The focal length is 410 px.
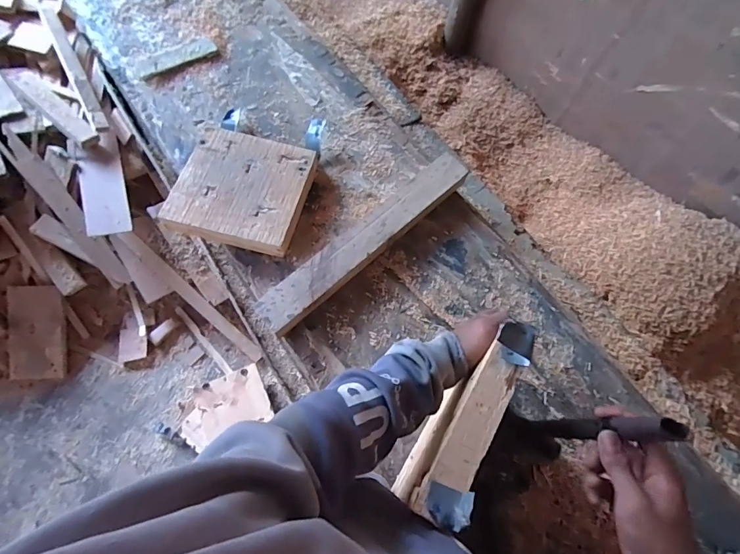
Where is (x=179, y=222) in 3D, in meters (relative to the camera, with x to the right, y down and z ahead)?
(-0.305, -0.088, 0.654)

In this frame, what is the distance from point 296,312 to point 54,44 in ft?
4.530

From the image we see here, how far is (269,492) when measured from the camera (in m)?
0.267

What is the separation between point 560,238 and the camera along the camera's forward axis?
0.948m

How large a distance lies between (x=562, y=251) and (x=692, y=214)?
0.268 metres

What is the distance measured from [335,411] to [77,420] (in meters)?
1.271

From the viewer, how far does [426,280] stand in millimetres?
677

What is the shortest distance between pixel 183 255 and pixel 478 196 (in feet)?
3.103

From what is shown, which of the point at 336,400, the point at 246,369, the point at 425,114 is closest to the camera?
the point at 336,400

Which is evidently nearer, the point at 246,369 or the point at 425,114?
the point at 425,114

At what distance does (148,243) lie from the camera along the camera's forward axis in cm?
129.2

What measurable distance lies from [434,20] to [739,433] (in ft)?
3.931

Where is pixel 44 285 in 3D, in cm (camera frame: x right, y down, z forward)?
(-100.9, 2.5, 126.9)

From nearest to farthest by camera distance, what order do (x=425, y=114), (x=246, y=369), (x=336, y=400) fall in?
(x=336, y=400) < (x=425, y=114) < (x=246, y=369)

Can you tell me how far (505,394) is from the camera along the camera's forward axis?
1.372 feet

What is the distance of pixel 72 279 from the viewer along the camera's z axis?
49.31 inches

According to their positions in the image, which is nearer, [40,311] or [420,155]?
[420,155]

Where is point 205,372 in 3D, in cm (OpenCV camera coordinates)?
(-52.3, 30.4, 130.1)

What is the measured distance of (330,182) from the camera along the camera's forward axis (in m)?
0.745

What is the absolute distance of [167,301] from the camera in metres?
1.342

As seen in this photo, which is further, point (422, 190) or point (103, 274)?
point (103, 274)

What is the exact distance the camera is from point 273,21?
2.965 feet

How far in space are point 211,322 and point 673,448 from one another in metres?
1.204
